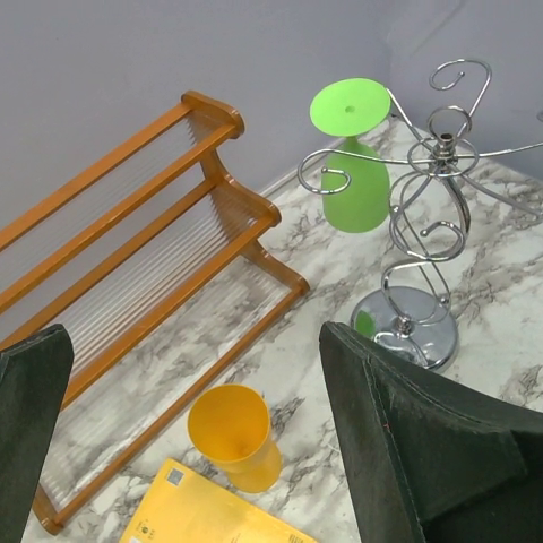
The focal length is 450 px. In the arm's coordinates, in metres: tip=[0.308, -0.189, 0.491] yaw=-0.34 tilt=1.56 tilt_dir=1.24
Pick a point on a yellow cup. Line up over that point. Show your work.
Yellow cup: pixel (229, 419)
Spot straight below the gripper: below the image
Gap right in the image ≈ -0.056 m
Gap up in the image ≈ 0.116 m
Image right, in the arm's axes = (cos(yaw), sin(yaw)) = (cos(-0.34), sin(-0.34)) = (0.943, -0.333)
Image up, in the arm's axes = (-sin(yaw), cos(yaw)) = (0.333, 0.943)
Move = gap right × image right + gap up × image up = -0.056 × (0.943, -0.333) + 0.116 × (0.333, 0.943) = (-0.014, 0.128) m
New position = tip + move = (0.308, -0.189) + (-0.014, 0.128) = (0.294, -0.061) m
Length of the move = √((-0.014)² + 0.128²) = 0.129 m
Lined up already (within 0.02 m)? 0.129 ≥ 0.02, so no
